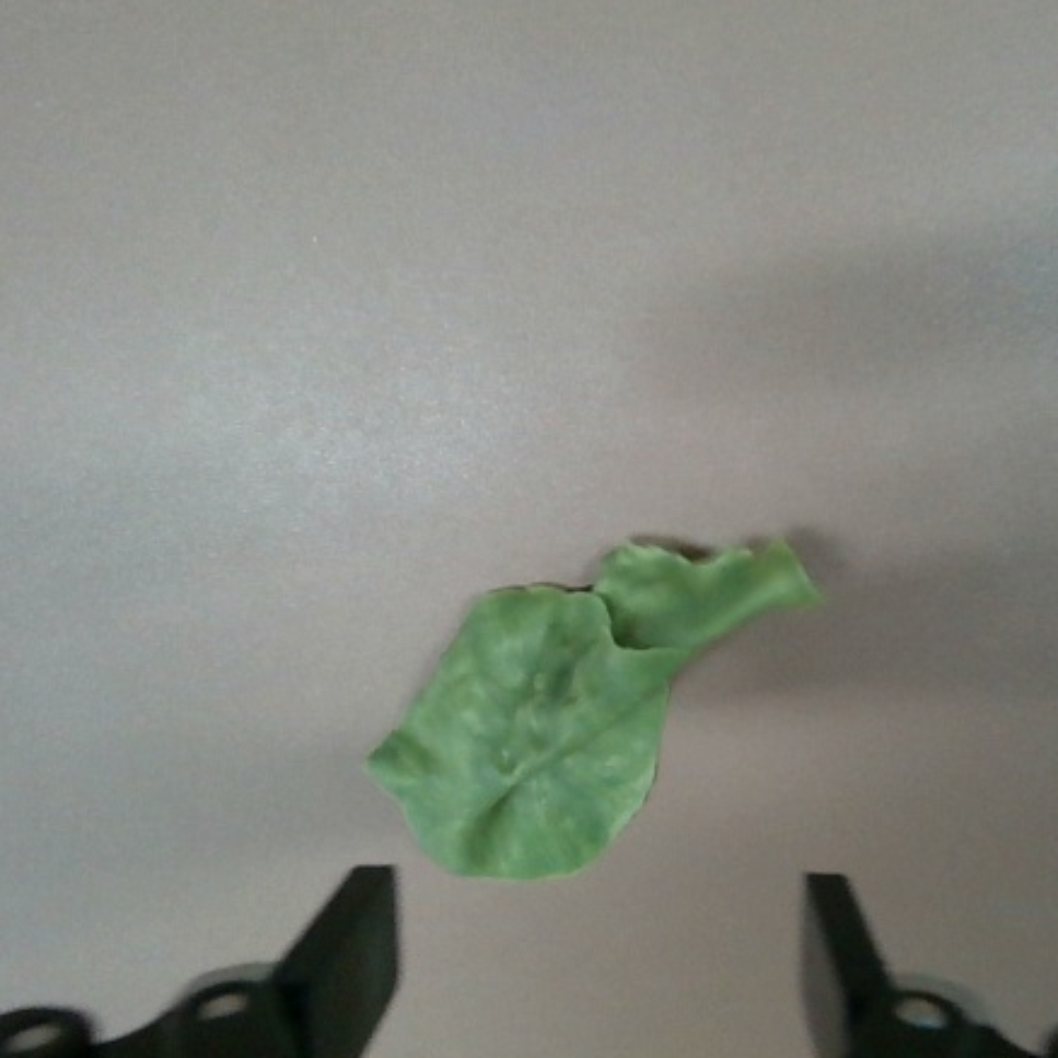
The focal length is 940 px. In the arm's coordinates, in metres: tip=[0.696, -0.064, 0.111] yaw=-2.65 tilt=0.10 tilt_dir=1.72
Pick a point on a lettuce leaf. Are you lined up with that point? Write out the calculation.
Lettuce leaf: at (564, 733)
Where the gripper would land: (637, 727)
Error right in the picture ~ -0.021 m
Error up in the picture ~ -0.001 m
Picture right, in the arm's axes = (cos(yaw), sin(yaw)) = (cos(-2.65), sin(-2.65)) = (-0.882, -0.472)
Picture up, in the arm's axes = (-sin(yaw), cos(yaw)) = (0.472, -0.882)
Move = error right * picture right + error up * picture up = -0.021 * (-0.882, -0.472) + (-0.001) * (0.472, -0.882) = (0.018, 0.011) m
Target = tip + move = (0.696, -0.064) + (0.018, 0.011) = (0.714, -0.053) m
Length of the move = sqrt(0.018**2 + 0.011**2) = 0.021 m
Lined up (within 0.02 m)? 0.021 >= 0.02, so no
